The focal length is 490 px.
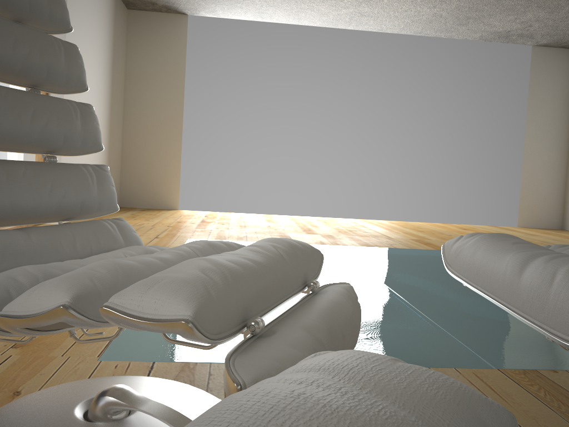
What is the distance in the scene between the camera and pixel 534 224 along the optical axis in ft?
22.1

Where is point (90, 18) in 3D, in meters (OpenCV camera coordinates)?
(-1.83, -1.70, 4.66)

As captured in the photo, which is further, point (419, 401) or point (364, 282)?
point (364, 282)

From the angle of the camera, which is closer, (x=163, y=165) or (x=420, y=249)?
(x=420, y=249)

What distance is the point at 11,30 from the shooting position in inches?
40.4

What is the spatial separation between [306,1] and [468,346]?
15.4ft

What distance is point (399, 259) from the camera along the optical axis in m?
3.32

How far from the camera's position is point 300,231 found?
4.64 m

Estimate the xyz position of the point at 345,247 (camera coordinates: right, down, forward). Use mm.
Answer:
(464, 369, 3758)

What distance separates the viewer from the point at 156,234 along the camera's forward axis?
3825mm

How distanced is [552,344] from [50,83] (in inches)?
68.0

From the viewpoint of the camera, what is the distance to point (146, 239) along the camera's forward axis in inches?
139

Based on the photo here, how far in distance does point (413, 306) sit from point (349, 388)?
1985mm

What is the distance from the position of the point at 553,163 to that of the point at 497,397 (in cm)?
641

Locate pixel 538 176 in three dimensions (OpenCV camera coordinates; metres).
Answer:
(3.46, -0.30, 6.71)

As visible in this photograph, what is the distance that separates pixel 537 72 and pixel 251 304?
7122 mm

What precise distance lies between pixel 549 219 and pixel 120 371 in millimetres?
6841

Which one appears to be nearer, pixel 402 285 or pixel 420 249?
pixel 402 285

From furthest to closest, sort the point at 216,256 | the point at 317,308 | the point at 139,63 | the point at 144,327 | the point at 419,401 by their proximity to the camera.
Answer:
the point at 139,63, the point at 317,308, the point at 216,256, the point at 144,327, the point at 419,401

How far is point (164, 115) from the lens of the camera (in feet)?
20.3

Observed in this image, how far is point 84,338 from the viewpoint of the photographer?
1462mm

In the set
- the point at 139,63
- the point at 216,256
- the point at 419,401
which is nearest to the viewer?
the point at 419,401

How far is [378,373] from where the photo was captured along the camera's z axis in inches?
8.8
